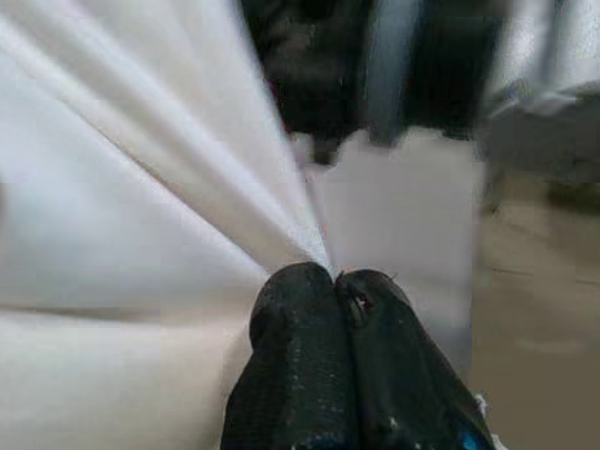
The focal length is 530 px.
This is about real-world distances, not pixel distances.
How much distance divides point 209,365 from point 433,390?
0.155 ft

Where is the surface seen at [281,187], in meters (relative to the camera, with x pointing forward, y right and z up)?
(0.101, -0.003, 0.007)

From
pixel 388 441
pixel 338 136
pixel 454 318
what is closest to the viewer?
pixel 388 441

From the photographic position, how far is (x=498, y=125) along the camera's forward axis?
157 millimetres

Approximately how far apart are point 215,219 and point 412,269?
218 millimetres

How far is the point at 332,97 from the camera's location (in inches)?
6.50

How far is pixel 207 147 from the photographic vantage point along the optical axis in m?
0.101

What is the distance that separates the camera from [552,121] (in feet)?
0.489

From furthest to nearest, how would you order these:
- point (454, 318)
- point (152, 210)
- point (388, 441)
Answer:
point (454, 318)
point (152, 210)
point (388, 441)

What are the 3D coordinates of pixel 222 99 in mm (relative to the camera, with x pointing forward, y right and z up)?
(107, -16, 25)

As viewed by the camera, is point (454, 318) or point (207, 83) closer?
point (207, 83)

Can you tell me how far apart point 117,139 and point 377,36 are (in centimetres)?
8.6

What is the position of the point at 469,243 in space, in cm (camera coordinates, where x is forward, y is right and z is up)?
(31.1, 9.9, -1.1)

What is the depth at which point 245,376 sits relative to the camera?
0.222ft

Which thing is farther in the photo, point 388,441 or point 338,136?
point 338,136

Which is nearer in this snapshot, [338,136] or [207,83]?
[207,83]

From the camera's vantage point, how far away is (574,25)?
14.7 cm

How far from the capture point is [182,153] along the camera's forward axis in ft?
0.332

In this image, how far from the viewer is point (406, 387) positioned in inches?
2.45

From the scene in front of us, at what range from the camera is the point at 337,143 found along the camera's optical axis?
0.184 m

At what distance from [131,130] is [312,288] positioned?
0.161ft
